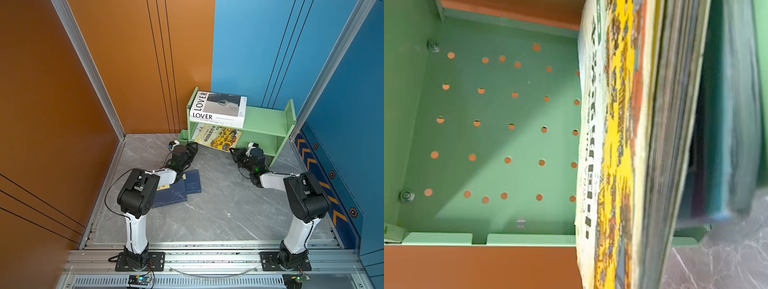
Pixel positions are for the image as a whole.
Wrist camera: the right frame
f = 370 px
the teal-edged book at <722, 126> z distance from camera = 8.2 cm
d(the teal-edged book at <722, 126>, the spot at <502, 35>) = 33.4 cm
closer to viewer the spot at <502, 35> vs the spot at <699, 38> = the spot at <699, 38>
the spot at <710, 84> z distance from camera = 9.0 cm
depth to the spot at <477, 84> = 36.8 cm
the spot at <406, 190> z-depth = 33.2 cm
deeper of the spot at <474, 210> and the spot at <678, 111> = the spot at <474, 210>
distance from the spot at <406, 190> to the spot at <710, 84> = 29.9 cm
